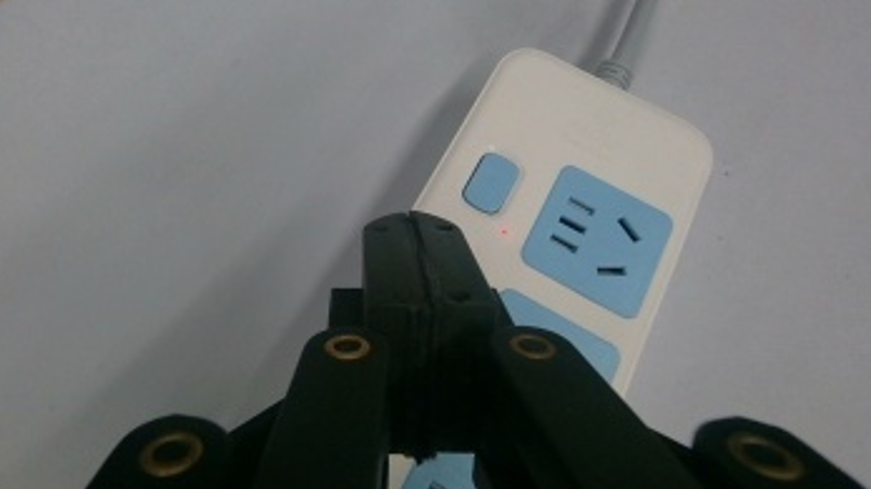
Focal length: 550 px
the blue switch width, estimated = 11 millimeters
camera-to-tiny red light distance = 149 millimeters
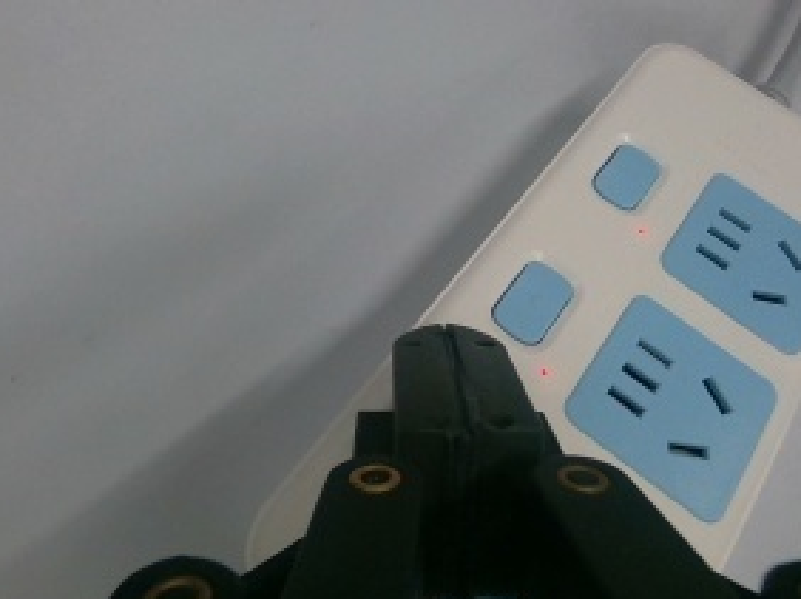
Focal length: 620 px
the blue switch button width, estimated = 12 millimeters
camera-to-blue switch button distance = 123 millimeters
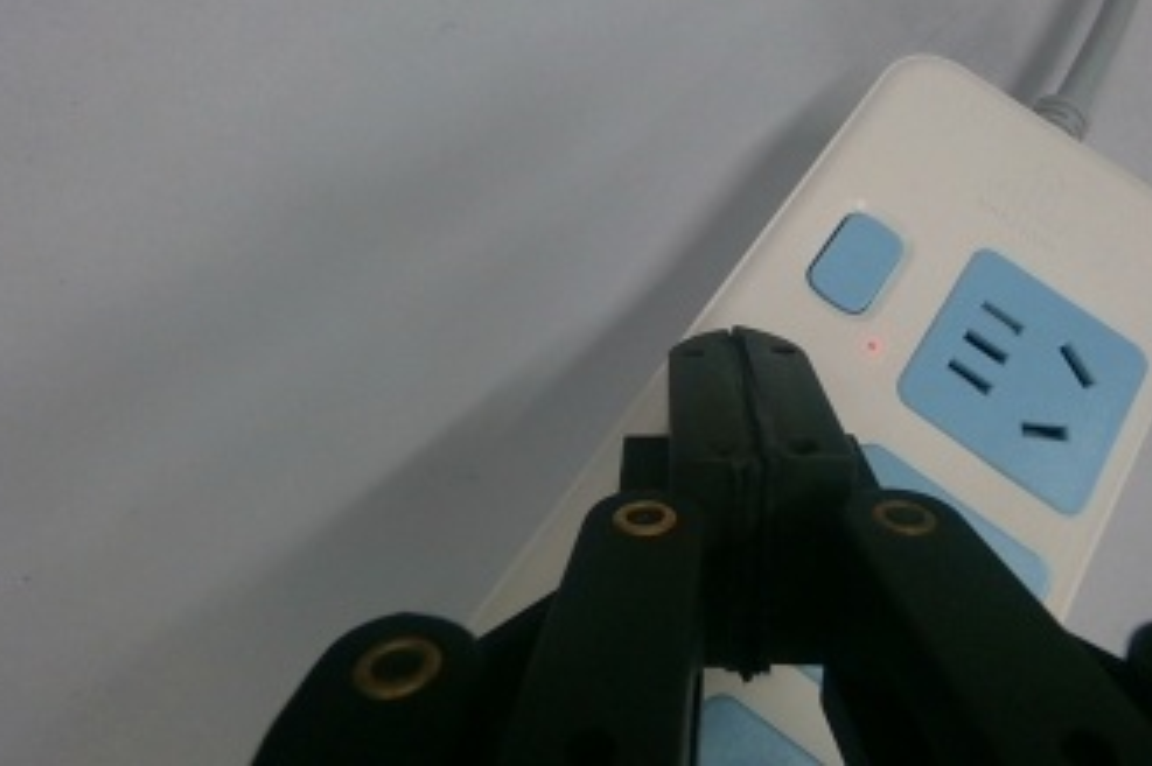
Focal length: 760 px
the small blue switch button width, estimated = 11 millimeters
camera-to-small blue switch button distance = 125 millimeters
